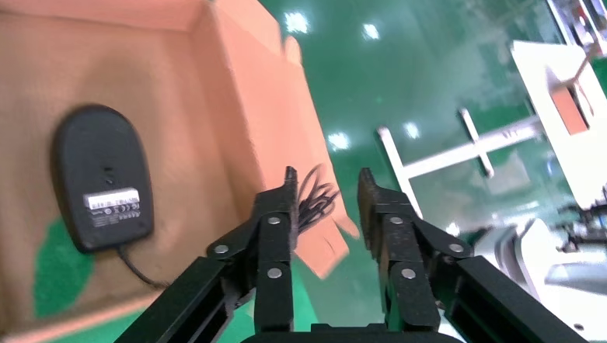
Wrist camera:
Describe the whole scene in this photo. A black two-fingered gripper reaches in from the bottom, over an open cardboard box with a dark corded device lying in it. The floor around the box is a shiny green that reflects bright lights. At the right, out of focus, are white furniture-like structures and other equipment.
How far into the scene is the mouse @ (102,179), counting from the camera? 10.3 in
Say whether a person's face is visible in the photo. No, there's no face visible.
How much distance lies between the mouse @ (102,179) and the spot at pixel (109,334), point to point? 4.6 in
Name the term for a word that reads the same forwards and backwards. A word that reads the same in both directions is called a palindrome.
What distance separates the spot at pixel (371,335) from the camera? 2.5 in
